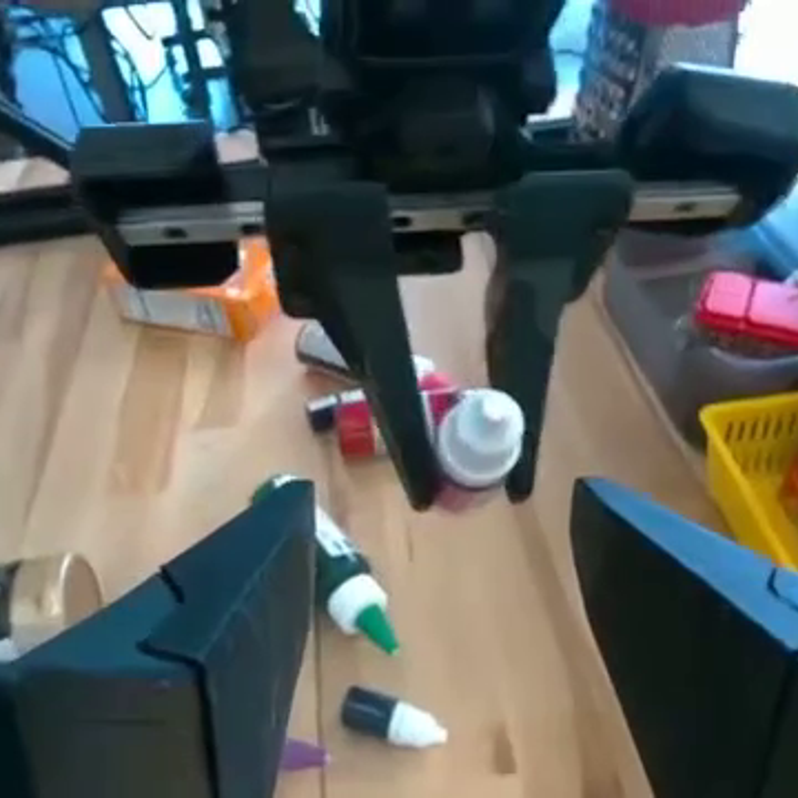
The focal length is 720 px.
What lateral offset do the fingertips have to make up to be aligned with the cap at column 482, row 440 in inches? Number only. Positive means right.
0.3
